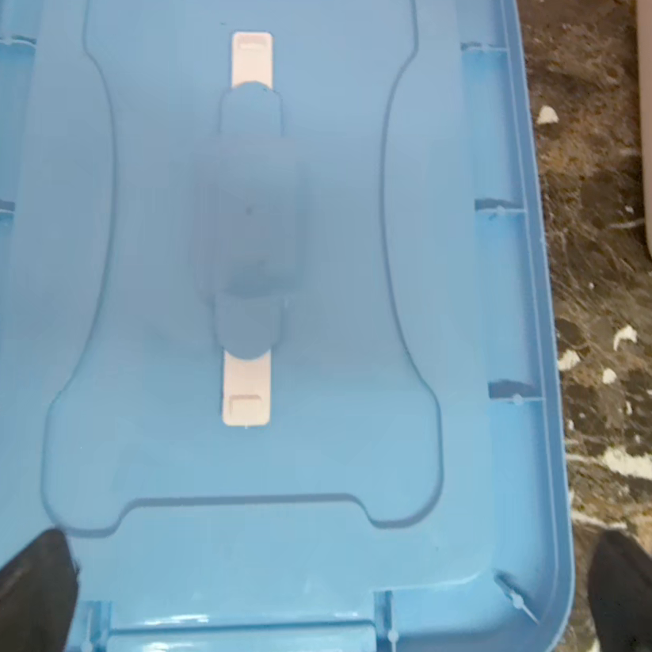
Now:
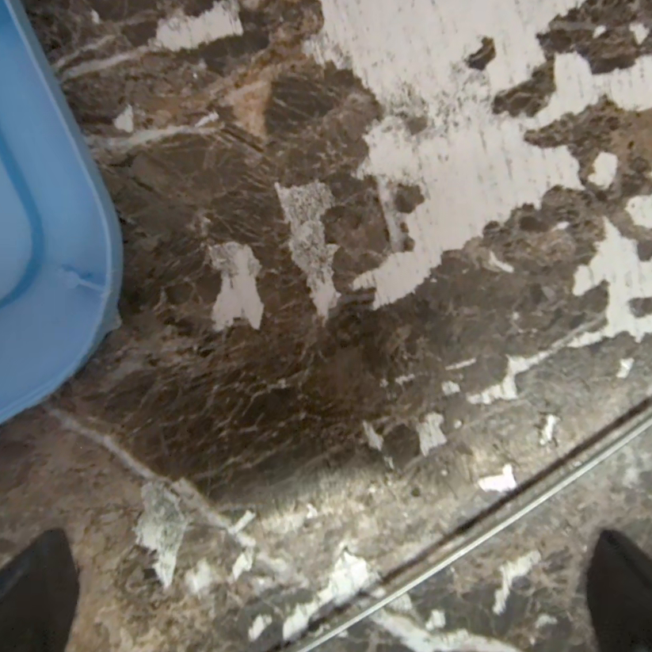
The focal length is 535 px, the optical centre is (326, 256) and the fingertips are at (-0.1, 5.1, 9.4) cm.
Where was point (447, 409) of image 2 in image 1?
out of view
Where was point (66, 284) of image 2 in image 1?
[500, 594]
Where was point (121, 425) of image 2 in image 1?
out of view
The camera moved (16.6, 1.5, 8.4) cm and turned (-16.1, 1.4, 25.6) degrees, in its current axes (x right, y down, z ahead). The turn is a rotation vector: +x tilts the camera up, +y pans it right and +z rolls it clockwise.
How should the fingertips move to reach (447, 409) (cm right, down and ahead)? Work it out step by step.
Same point in image 1: out of view, so can't triangulate
Estimated depth: about 15.1 cm
Right of the camera: about 3.4 cm
Down from the camera: about 4.0 cm
From the fingertips = (right, down, depth) - fingertips = (3.4, 4.0, 15.1) - (-0.1, 5.1, 9.4) = (3.5, -1.1, 5.7) cm
Is that point where the fingertips would close? no
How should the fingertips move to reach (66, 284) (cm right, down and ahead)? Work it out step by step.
Same point in image 1: (500, 594)
Lens distortion: small
Corrected for the turn = (500, 594) rotated by (16.1, -1.4, -25.6) degrees = (553, 324)
Parallax in x = 553 - 66 = 487 px
Pixels from centre = 553 - 326 = 227 px
Depth = (focal length * move right - pixels from centre * move ahead) / parallax = (535 * 16.6 - 227 * 8.4) / 487 = (8881 - 1906.8) / 487 = 6974.2 / 487 = 14.3 cm
Right of the camera = (x - centre x) * depth / focal length = (66 - 326) * 14.3 / 535 = -6.9 cm
Down from the camera = (y - centre y) * depth / focal length = (284 - 256) * 14.3 / 535 = 0.7 cm
From the fingertips = (right, down, depth) - fingertips = (-6.9, 0.7, 14.3) - (-0.1, 5.1, 9.4) = (-6.8, -4.4, 4.9) cm
Is that point where the fingertips would close? no
